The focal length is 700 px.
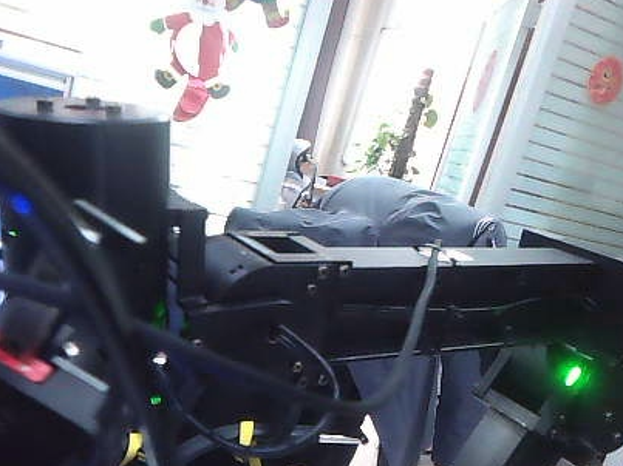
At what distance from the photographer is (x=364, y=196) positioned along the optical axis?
1.525 meters

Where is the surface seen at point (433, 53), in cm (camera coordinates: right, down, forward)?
(49.6, -73.5, 298.6)

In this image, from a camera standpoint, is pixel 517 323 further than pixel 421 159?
No

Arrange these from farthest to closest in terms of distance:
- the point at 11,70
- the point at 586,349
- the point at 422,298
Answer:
the point at 11,70
the point at 586,349
the point at 422,298

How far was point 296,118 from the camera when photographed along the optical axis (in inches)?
75.89

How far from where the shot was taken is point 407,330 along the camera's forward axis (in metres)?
0.311

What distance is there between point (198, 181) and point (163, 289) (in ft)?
5.418

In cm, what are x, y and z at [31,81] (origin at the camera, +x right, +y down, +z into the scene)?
(-23.6, -12.9, 58.7)

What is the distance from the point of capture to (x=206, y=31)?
1.776 metres

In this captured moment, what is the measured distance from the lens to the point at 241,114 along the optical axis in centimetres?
187.7

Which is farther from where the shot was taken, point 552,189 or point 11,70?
point 552,189

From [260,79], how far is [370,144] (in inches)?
60.87

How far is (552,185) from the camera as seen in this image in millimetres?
2388

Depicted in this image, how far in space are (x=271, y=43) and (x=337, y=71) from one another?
1.495 m

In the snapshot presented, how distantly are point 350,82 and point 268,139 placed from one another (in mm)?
1529

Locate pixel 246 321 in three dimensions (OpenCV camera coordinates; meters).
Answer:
(-0.025, 0.035, 0.271)

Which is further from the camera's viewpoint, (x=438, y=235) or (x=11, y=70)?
(x=438, y=235)

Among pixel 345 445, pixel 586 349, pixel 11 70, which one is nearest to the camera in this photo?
pixel 586 349

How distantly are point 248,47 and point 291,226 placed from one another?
0.648 m

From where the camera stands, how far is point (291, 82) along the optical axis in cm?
190.0

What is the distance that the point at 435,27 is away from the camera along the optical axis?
2.935m

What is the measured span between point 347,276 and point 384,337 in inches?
1.34

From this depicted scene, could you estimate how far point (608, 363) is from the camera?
1.292ft
